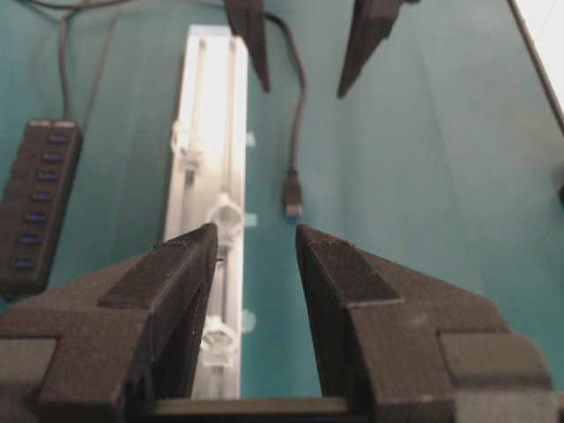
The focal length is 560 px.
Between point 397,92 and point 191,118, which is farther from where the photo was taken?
point 397,92

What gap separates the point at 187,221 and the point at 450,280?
214 mm

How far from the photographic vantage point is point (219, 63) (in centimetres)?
55.4

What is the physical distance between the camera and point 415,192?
49.7 centimetres

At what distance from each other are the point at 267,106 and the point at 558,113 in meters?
0.300

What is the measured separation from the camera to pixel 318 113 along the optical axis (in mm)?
547

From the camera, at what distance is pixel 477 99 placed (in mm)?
577

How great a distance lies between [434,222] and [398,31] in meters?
0.264

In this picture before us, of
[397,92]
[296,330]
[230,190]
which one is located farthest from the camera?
[397,92]

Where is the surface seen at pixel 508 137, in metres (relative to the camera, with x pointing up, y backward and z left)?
(0.069, -0.547, -0.232)

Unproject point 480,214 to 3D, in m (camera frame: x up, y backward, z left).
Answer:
(-0.006, -0.488, -0.183)

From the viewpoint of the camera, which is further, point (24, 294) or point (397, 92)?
point (397, 92)

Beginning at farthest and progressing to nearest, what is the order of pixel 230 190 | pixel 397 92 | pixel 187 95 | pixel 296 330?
pixel 397 92
pixel 187 95
pixel 230 190
pixel 296 330

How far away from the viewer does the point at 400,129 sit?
543 millimetres

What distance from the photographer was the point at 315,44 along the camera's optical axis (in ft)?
1.999

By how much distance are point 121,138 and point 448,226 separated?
0.299 m

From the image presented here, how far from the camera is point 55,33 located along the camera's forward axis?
23.25 inches

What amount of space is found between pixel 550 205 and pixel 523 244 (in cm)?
5.6

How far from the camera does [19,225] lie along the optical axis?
0.430 meters

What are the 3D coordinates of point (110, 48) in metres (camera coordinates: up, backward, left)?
(0.165, -0.582, 0.166)

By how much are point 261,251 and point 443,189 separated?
178mm

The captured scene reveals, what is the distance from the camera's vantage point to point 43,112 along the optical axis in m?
0.522

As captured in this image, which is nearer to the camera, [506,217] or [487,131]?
[506,217]
